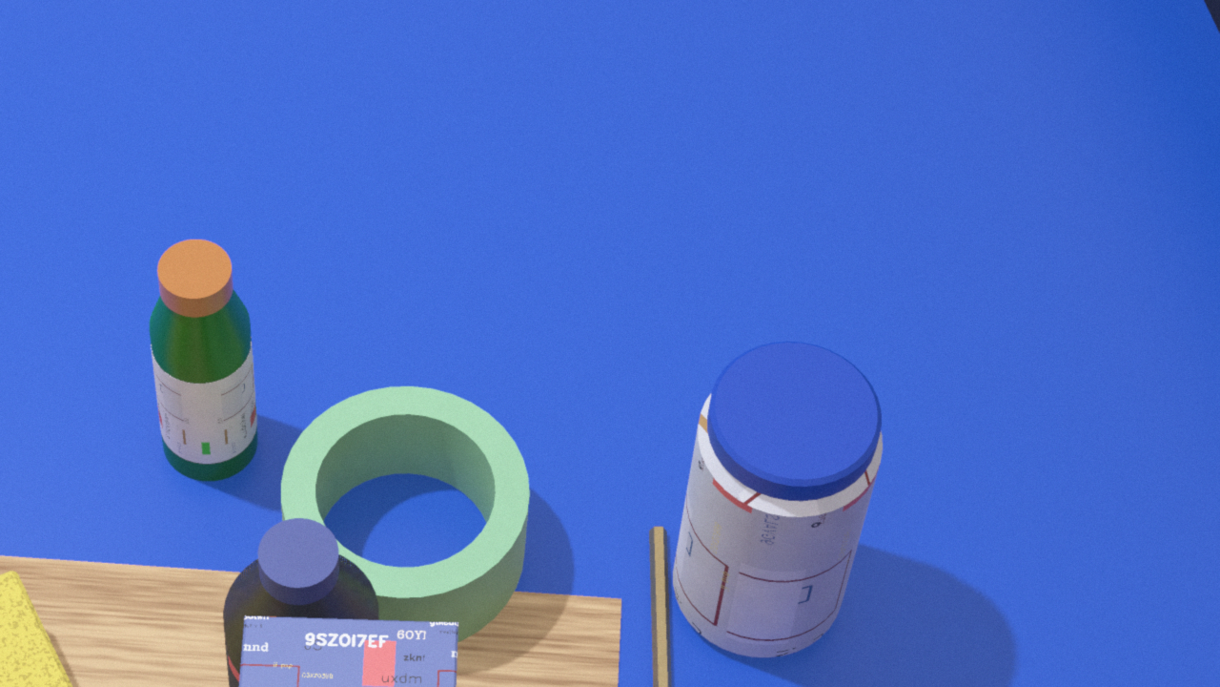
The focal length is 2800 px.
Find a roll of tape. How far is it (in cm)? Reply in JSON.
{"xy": [436, 451], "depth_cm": 122.5}
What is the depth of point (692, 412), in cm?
127.3
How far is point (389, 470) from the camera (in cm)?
123.9
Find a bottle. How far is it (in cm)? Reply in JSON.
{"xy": [203, 364], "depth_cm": 116.0}
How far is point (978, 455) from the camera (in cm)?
127.0
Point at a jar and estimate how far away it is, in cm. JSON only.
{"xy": [777, 498], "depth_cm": 109.8}
